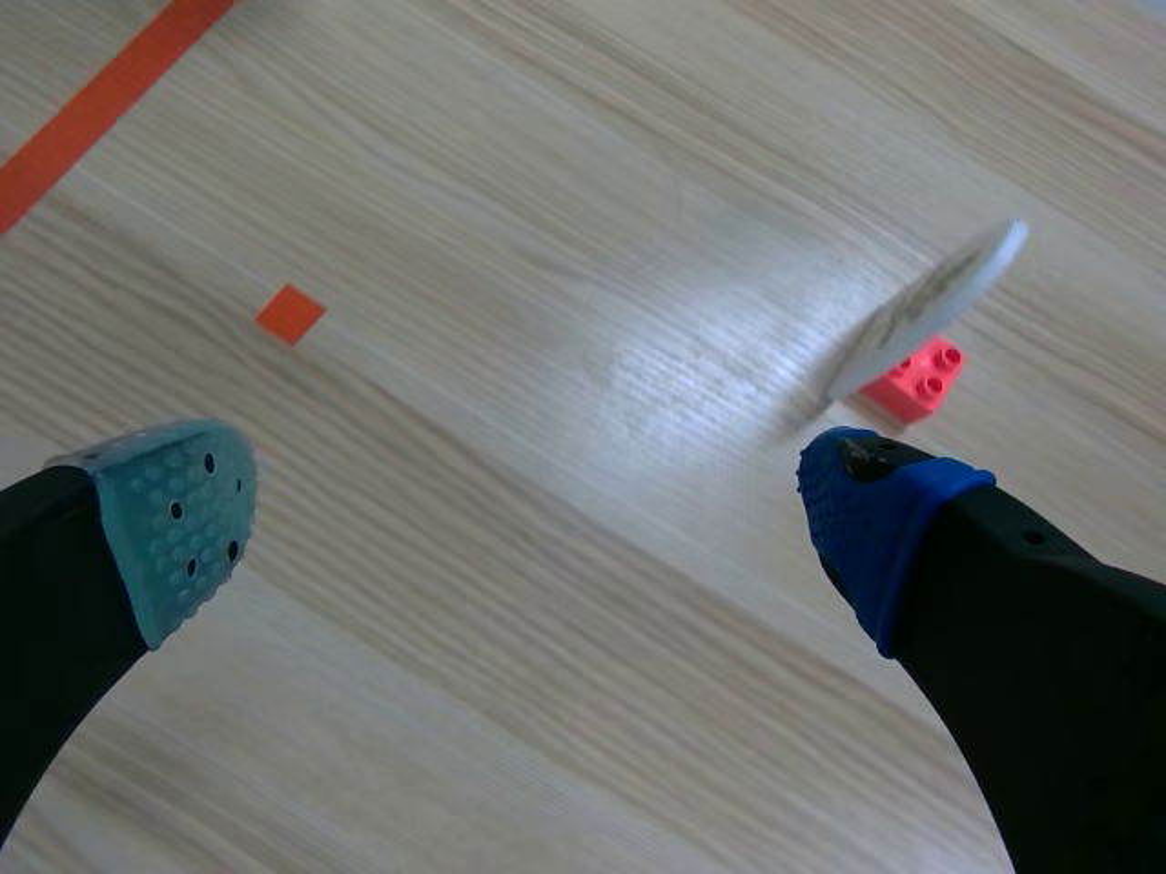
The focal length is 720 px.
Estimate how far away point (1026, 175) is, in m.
0.349
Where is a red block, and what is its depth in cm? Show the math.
Pixel: (915, 381)
Edges: (883, 410), (962, 354)
Size in pixels = sqrt((962 - 883)^2 + (410 - 354)^2) = 97 px
Real size ≈ 3.9 cm
Depth = focal length * real size / size in pixels = 720 * 3.9 / 97 = 28.9 cm
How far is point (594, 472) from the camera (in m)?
0.283
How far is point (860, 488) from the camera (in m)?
0.100
